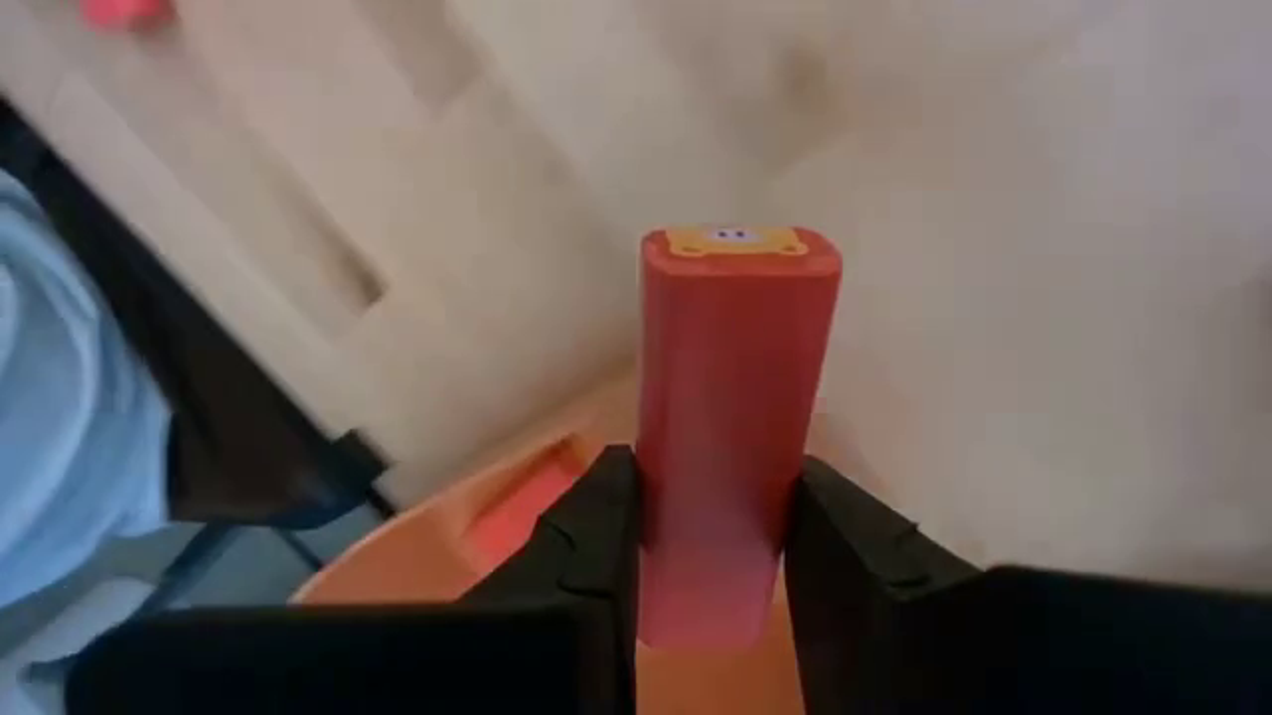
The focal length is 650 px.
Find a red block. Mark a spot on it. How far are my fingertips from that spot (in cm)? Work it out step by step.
Where the fingertips would meet: at (701, 472), depth ≈ 10.9 cm
Red block: at (726, 398), depth ≈ 8.1 cm
Forward = object depth - fingertip depth = 8.1 - 10.9 = -2.8 cm
Right of the fingertips ≈ 0.0 cm
Down from the fingertips ≈ -1.4 cm
Straight-line distance = √(forward² + right² + down²) = √((-2.8)² + 0.0² + (-1.4)²) = 3.1 cm
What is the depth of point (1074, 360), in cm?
18.4
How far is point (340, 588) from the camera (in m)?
0.24
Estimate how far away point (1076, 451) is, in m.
0.20
